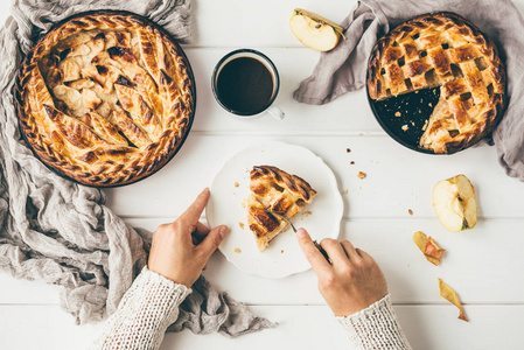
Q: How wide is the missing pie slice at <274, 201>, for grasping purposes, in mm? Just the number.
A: 76
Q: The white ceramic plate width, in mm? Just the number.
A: 204
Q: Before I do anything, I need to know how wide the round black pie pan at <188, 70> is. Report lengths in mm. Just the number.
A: 255
